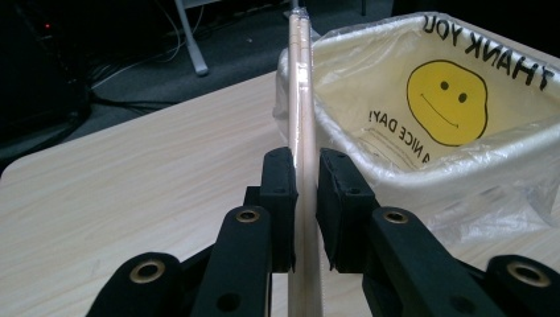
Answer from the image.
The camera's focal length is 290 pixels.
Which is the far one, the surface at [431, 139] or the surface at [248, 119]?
the surface at [248, 119]

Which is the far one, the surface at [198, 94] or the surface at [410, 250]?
the surface at [198, 94]

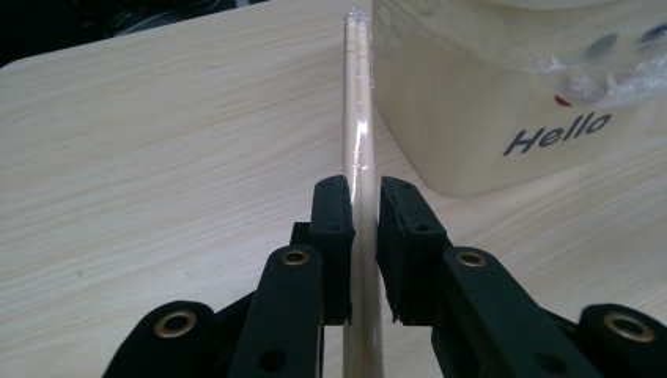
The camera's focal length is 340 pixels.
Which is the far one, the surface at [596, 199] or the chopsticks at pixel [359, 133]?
the surface at [596, 199]

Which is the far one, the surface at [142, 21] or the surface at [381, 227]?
the surface at [142, 21]

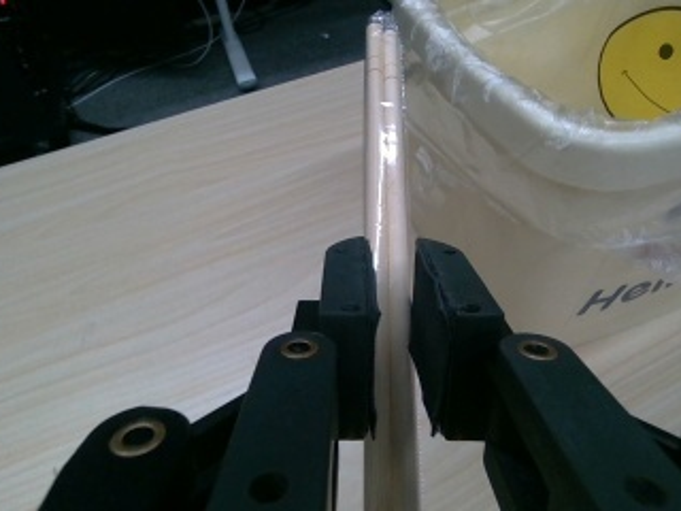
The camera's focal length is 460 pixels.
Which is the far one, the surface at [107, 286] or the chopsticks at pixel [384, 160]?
the surface at [107, 286]

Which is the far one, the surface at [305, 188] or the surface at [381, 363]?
the surface at [305, 188]

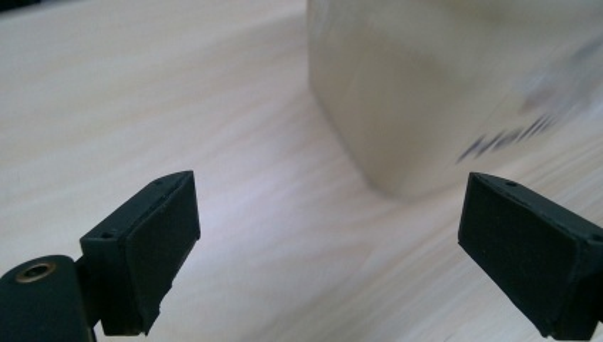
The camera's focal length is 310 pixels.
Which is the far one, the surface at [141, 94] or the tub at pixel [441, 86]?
the surface at [141, 94]

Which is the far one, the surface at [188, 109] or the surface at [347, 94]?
the surface at [188, 109]

